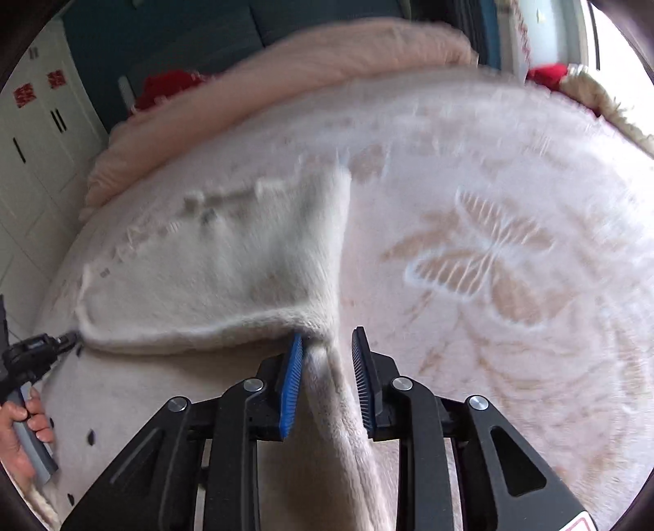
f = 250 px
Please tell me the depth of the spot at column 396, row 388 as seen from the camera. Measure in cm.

7.1 centimetres.

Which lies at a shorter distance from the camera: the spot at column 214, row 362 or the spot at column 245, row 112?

The spot at column 214, row 362.

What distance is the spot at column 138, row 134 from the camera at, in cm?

55.5 centimetres.

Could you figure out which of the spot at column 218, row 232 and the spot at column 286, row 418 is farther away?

The spot at column 218, row 232.

